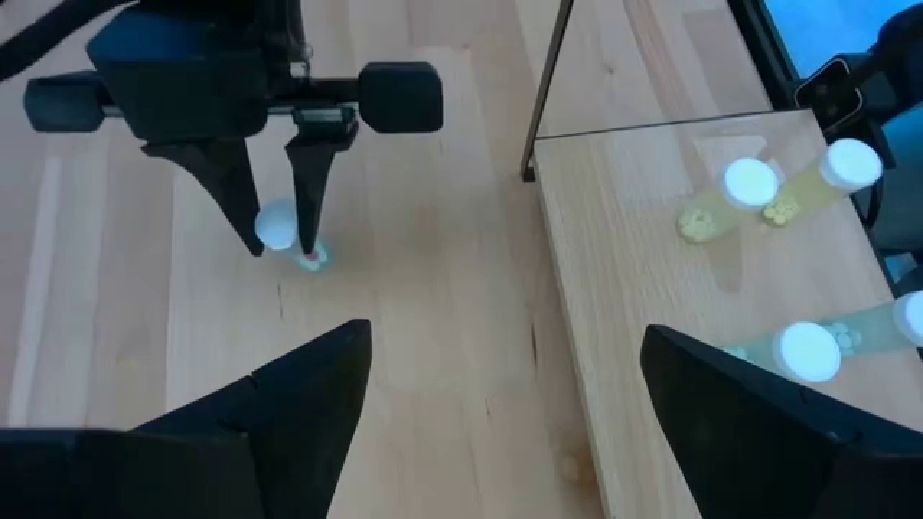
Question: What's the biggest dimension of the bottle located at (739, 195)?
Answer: 6.3 cm.

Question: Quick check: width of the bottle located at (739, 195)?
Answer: 2.4 cm.

